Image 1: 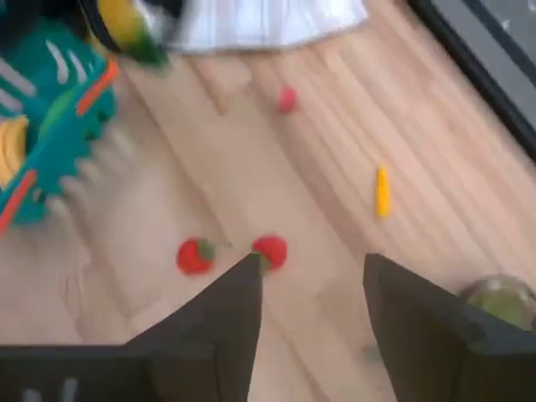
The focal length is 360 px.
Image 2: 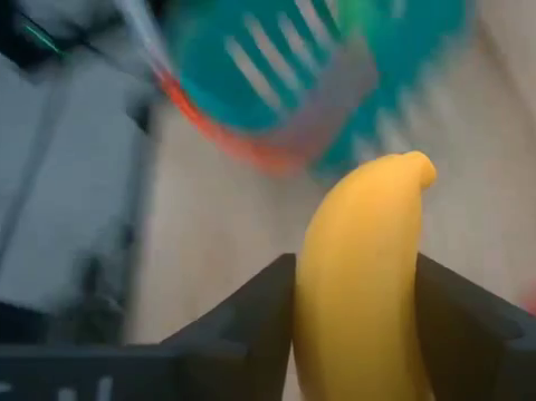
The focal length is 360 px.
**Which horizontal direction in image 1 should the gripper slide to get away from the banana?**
right

